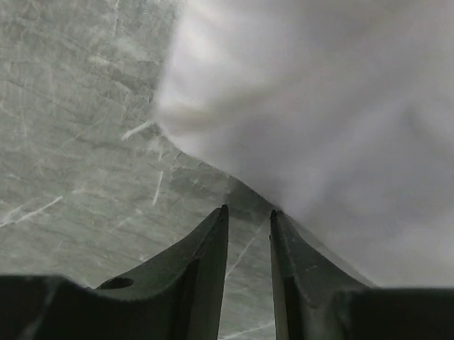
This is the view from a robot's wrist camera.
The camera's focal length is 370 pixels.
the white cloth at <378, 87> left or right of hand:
right
